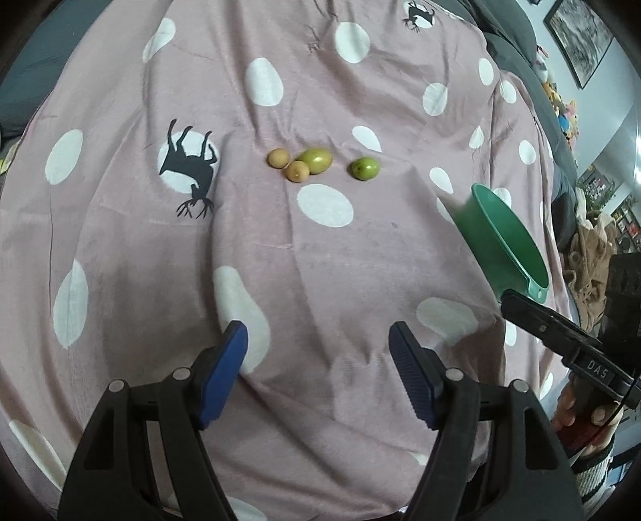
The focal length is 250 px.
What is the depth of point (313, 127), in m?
0.295
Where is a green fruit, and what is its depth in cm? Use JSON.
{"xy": [363, 168], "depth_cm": 31.7}
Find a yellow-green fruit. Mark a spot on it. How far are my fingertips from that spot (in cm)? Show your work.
Where the fingertips would meet: pixel (320, 325), depth: about 13.1 cm
Yellow-green fruit: pixel (316, 160), depth: about 28.2 cm
Ahead = object depth - fingertip depth = 28.2 - 13.1 = 15.1 cm
Right of the fingertips: about -0.5 cm
Down from the fingertips: about -15.9 cm
Distance = sqrt(ahead^2 + right^2 + down^2) = sqrt(15.1^2 + (-0.5)^2 + (-15.9)^2) = 21.9 cm
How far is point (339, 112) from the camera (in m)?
0.337
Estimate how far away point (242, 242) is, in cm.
18.6
